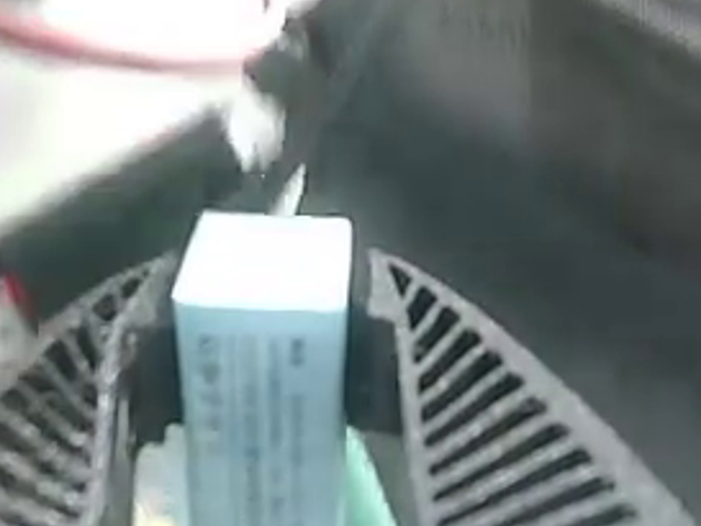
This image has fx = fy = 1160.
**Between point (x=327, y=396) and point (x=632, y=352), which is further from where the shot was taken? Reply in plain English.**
Comparing point (x=632, y=352) with point (x=327, y=396), the object at greater depth is point (x=632, y=352).

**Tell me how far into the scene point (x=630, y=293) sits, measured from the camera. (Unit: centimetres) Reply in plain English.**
The estimated depth of point (x=630, y=293) from the camera is 52.3 cm.

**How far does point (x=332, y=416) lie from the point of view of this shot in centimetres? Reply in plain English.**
The depth of point (x=332, y=416) is 13.7 cm.

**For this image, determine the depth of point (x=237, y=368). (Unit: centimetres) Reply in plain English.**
Point (x=237, y=368) lies at roughly 13.3 cm from the camera.

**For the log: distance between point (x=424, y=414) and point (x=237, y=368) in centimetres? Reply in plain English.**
Point (x=424, y=414) and point (x=237, y=368) sit about 2.9 cm from each other.

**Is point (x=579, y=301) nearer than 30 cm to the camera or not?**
no

